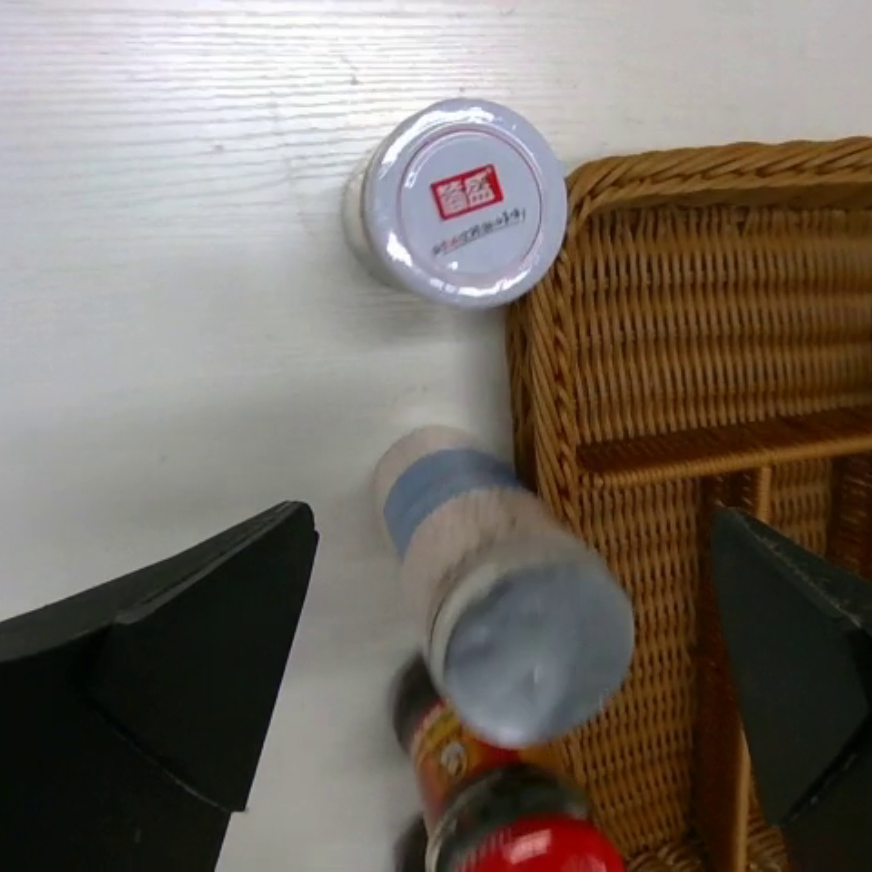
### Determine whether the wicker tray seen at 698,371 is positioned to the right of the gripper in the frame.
Yes.

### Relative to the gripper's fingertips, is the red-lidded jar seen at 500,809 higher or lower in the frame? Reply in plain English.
The red-lidded jar seen at 500,809 is lower in the frame.

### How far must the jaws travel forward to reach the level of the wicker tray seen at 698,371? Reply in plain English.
Moving straight along its axis, the tool tip reaches the level of the wicker tray seen at 698,371 after 0.170 meters.

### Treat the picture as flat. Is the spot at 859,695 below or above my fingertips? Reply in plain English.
In the picture, the spot at 859,695 is below the fingertips.

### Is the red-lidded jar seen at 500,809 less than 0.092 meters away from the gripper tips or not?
No.

